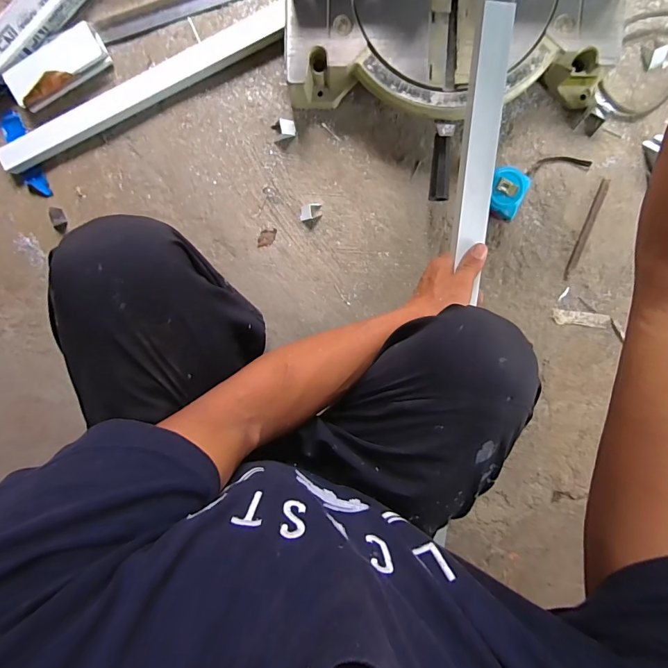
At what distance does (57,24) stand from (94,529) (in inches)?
30.40

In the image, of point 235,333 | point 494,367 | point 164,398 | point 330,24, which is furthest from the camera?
point 330,24

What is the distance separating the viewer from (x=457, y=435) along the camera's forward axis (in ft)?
1.058

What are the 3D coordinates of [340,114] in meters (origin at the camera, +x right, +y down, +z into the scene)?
(0.011, -0.351, 0.623)

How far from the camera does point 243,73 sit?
2.032 feet

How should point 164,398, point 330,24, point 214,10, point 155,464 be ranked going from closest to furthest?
point 155,464 < point 164,398 < point 330,24 < point 214,10

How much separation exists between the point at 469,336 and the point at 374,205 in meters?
0.391

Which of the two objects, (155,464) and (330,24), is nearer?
(155,464)

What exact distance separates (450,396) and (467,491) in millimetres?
112

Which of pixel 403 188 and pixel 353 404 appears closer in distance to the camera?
pixel 353 404

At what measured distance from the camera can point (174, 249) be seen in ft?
1.055

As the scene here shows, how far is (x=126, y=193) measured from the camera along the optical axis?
64.5 centimetres

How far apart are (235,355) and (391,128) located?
18.12 inches

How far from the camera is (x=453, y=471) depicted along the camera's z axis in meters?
0.340

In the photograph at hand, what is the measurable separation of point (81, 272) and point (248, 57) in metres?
0.512

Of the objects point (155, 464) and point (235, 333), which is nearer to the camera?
point (155, 464)

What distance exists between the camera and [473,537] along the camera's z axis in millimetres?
730

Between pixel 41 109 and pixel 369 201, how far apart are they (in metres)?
0.546

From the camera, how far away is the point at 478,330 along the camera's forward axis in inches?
12.47

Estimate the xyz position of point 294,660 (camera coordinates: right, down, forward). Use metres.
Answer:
(-0.017, 0.137, 0.163)

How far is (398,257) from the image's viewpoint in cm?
65.3

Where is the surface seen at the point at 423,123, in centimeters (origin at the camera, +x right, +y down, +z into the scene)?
(14.3, -33.4, 61.8)

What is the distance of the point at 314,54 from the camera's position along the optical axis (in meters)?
0.548
